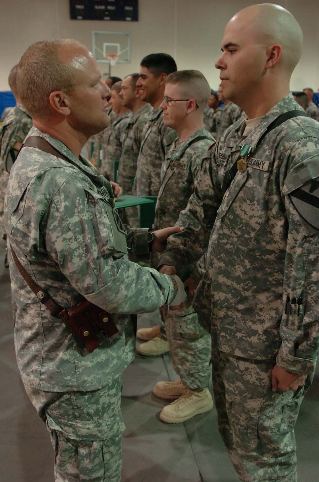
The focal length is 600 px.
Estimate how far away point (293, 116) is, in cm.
203.5
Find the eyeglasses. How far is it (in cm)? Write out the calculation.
Pixel: (177, 101)
Opposite edges: (162, 99), (196, 102)
Size in the image = sqrt((196 - 162)^2 + (102 - 99)^2) = 34 px
Physical size: about 17.5 cm
Distance = focal length * physical size / size in the image = 600 * 17.5 / 34 = 308.8 cm
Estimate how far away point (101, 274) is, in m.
1.920
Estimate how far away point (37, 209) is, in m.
1.897
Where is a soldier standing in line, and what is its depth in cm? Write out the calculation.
Pixel: (168, 212)
Opposite edges: (180, 422), (183, 70)
Size in the image = sqrt((183 - 180)^2 + (422 - 70)^2) = 352 px
Physical size: about 175.6 cm
Distance = focal length * physical size / size in the image = 600 * 175.6 / 352 = 299.3 cm
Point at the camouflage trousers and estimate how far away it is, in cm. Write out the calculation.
Pixel: (188, 347)
Opposite edges: (177, 310), (200, 389)
Size in the image = sqrt((200 - 177)^2 + (389 - 310)^2) = 82 px
Physical size: about 39.8 cm
Distance = focal length * physical size / size in the image = 600 * 39.8 / 82 = 291.2 cm
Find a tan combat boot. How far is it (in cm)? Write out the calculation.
Pixel: (187, 406)
Opposite edges: (160, 418), (211, 396)
Size in the image = sqrt((211 - 160)^2 + (418 - 396)^2) = 56 px
Physical size: about 26.7 cm
Distance = focal length * physical size / size in the image = 600 * 26.7 / 56 = 286.1 cm
